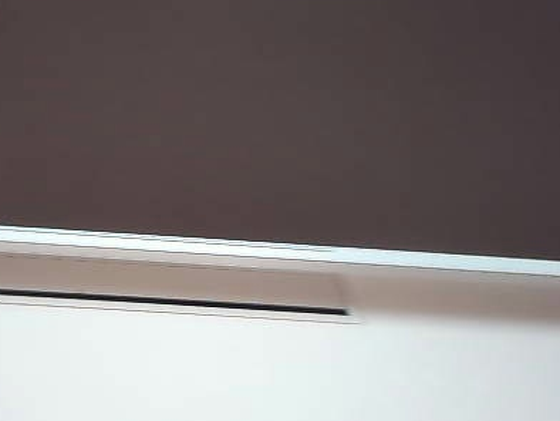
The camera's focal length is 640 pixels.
How far are pixel (320, 113) and pixel (505, 420) from each other (millimeters)? Digits only.
=> 341
Which is closer to where the photo was taken from, pixel (4, 128) or pixel (505, 420)?
=> pixel (505, 420)
For this image, determine the depth of pixel (387, 57). Answer in millimeters. Digits only.
=> 656
Range to pixel (303, 14) (millimeters)? Digits only.
=> 636
Figure out whether pixel (390, 327) or pixel (171, 204) is nearer the camera.
=> pixel (390, 327)
